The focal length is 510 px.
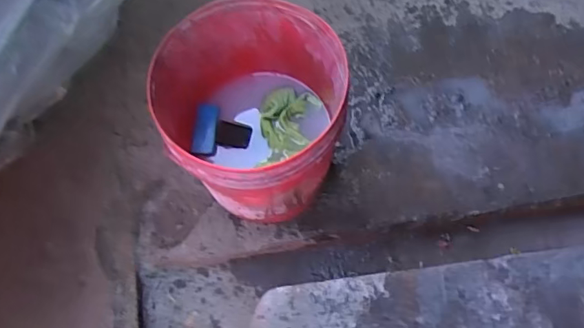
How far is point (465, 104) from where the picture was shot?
1.176m

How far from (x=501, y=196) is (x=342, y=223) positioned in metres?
0.349

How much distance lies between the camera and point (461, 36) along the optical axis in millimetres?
1229

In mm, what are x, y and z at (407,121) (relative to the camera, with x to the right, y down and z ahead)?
(265, -97, 1169)

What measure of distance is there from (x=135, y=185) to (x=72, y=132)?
215mm

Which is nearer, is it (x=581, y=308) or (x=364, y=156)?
(x=581, y=308)

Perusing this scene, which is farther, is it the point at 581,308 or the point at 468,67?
the point at 468,67

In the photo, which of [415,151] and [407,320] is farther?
[415,151]

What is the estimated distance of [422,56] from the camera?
48.05 inches

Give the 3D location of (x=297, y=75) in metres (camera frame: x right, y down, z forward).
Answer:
(0.011, -0.176, 1.018)

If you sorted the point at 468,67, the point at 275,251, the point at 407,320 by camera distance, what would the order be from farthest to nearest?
the point at 468,67 → the point at 275,251 → the point at 407,320

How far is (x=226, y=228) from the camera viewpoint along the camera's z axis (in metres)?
1.096

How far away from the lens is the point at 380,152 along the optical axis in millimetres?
1145

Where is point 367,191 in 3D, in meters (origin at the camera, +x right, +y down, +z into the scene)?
(0.163, 0.059, 1.105)

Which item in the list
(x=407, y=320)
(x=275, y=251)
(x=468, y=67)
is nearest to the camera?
(x=407, y=320)

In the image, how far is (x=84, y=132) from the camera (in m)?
1.232

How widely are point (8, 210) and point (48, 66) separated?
0.319m

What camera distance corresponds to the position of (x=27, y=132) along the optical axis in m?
1.107

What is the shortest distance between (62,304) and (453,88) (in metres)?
1.004

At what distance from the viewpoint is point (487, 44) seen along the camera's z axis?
1219mm

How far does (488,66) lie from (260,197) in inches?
25.84

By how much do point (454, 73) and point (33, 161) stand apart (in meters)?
0.976

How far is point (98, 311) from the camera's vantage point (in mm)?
1168
